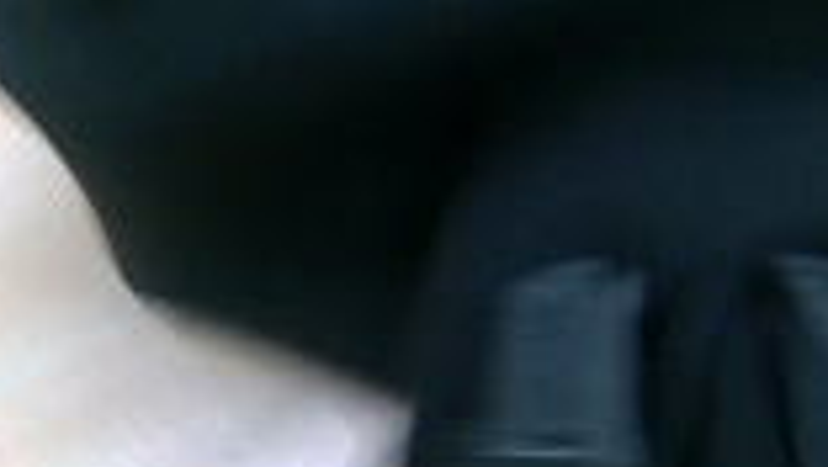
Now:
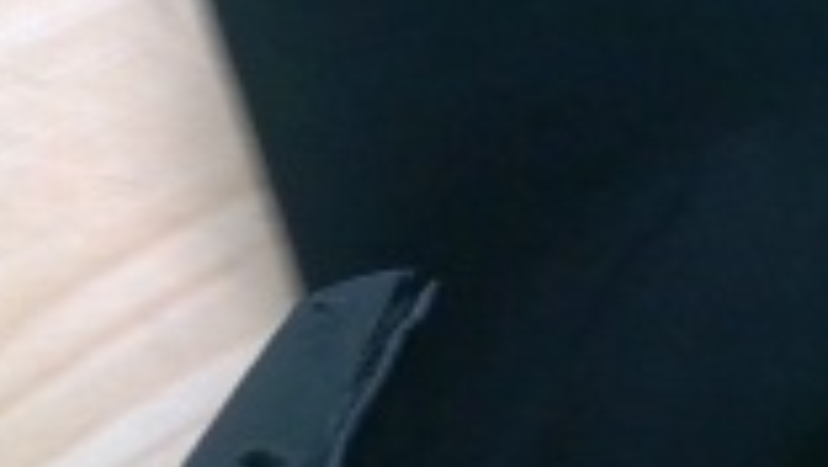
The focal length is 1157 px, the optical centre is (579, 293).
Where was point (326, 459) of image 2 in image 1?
on the gripper
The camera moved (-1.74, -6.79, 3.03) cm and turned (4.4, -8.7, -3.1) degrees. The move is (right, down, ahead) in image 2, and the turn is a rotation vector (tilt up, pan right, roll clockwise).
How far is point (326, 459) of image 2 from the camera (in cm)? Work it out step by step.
Match in image 1: it moves with the camera, so can't triangulate
Depth by eye ≈ 7.2 cm
